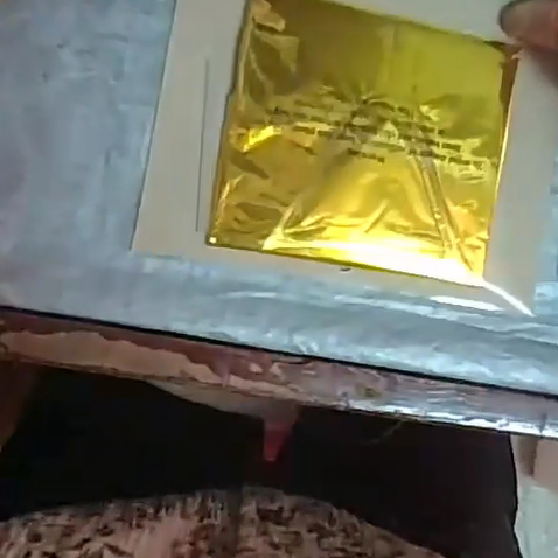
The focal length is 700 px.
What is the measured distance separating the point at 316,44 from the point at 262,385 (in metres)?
0.16

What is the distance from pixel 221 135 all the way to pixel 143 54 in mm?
52

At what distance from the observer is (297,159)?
0.32 metres

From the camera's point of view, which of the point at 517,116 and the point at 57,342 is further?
the point at 517,116

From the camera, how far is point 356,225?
327mm

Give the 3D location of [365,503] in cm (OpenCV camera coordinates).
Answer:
(6.3, 16.2, 51.3)

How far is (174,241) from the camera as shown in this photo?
32.5 centimetres

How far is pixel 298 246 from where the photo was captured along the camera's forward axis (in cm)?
32.6

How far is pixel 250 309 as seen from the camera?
0.32m

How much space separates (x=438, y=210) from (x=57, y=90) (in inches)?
7.23

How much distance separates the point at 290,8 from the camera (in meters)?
0.33

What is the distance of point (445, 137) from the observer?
0.33 meters

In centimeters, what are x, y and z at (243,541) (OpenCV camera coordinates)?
(-1.6, 11.8, 32.7)

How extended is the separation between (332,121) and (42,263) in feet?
0.47

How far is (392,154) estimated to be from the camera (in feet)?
1.07

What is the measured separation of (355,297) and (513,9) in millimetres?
161

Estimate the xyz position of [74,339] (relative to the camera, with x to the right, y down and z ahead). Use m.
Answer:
(-0.087, 0.025, 0.308)

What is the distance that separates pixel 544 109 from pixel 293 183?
0.13 meters

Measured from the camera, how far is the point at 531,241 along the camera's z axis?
1.131ft
